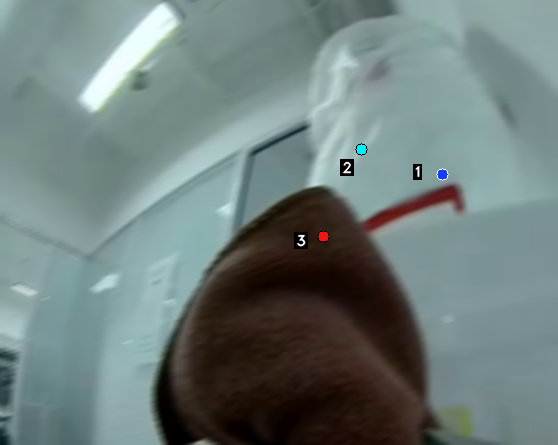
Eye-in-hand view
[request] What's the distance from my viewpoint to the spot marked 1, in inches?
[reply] About 7.5 inches
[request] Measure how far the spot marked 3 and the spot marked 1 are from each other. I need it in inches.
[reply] About 5.8 inches
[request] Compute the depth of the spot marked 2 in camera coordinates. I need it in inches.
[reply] About 9.9 inches
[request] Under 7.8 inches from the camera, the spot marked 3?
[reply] Yes
